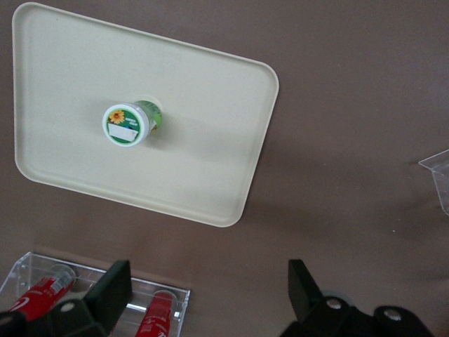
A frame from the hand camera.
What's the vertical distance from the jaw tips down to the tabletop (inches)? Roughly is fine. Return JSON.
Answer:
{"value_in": 11}
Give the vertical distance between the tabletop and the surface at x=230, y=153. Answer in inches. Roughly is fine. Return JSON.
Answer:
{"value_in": 0}
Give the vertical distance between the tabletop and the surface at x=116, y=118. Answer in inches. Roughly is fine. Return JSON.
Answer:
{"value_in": 3}
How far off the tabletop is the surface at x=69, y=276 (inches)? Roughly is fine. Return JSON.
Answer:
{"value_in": 1}
